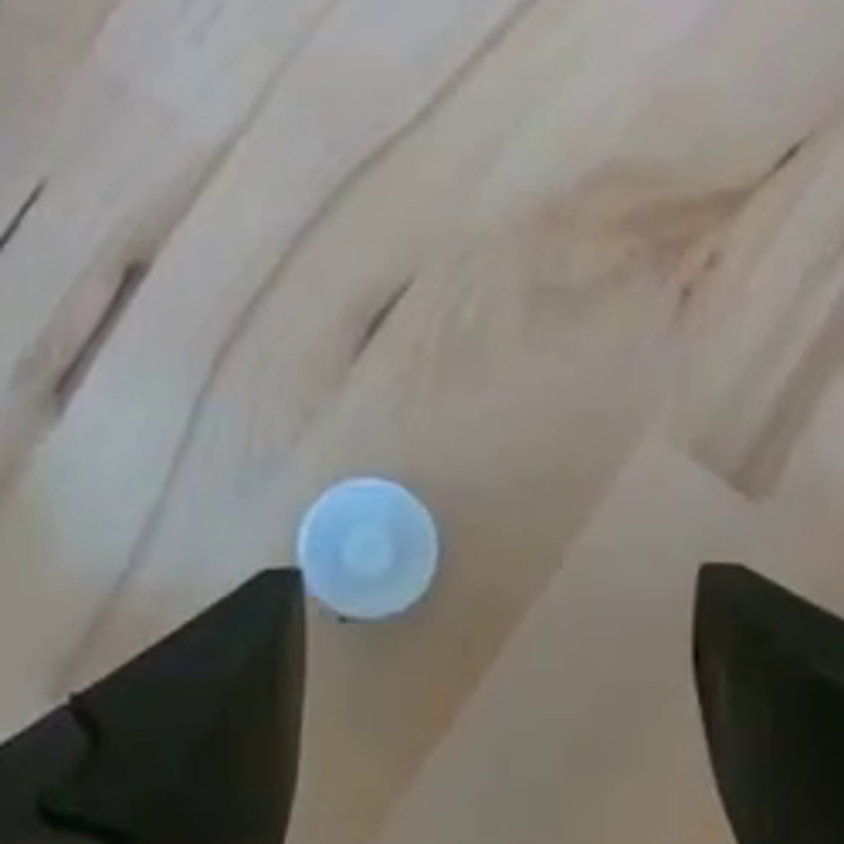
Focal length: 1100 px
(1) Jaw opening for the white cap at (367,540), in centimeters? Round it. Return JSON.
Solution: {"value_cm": 2}
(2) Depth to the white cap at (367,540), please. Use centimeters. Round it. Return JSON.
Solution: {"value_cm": 17}
